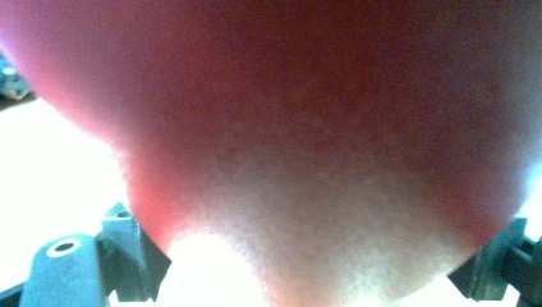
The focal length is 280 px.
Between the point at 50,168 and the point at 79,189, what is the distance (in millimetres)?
43

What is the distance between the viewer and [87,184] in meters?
0.202

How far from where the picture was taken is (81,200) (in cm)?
19.1

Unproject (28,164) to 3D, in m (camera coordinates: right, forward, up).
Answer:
(-0.193, 0.220, -0.009)

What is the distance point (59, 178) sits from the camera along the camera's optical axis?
207mm

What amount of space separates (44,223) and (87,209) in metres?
0.026

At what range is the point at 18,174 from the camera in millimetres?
212

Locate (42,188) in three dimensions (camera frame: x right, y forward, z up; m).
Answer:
(-0.166, 0.201, -0.026)

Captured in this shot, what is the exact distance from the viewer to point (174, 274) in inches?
5.82

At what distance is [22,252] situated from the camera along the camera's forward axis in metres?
0.164

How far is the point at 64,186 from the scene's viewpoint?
20.1cm

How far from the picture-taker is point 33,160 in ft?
0.733

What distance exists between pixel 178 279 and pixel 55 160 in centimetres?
15.8

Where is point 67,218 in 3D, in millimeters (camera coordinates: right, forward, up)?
(-133, 180, -42)

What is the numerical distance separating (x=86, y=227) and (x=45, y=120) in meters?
0.155

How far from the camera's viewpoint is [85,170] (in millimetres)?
212
